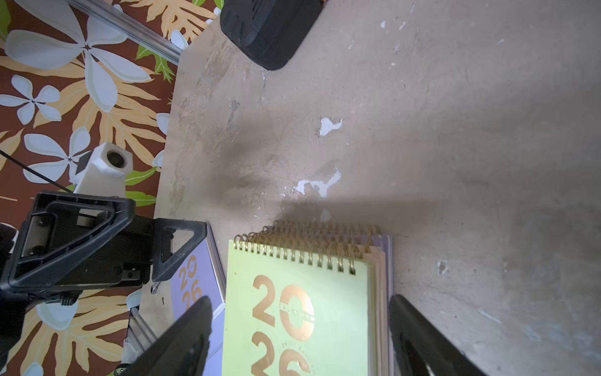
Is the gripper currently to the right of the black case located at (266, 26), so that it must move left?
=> Yes
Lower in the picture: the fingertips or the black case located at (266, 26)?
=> The fingertips
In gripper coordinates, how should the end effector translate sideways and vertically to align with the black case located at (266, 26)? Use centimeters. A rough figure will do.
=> left 4 / up 14
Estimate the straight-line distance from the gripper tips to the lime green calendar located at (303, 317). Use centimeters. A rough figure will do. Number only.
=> 7
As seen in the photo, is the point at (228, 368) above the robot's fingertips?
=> No
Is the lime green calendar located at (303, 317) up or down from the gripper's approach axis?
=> down
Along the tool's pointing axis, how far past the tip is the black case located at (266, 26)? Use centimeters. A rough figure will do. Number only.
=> 25
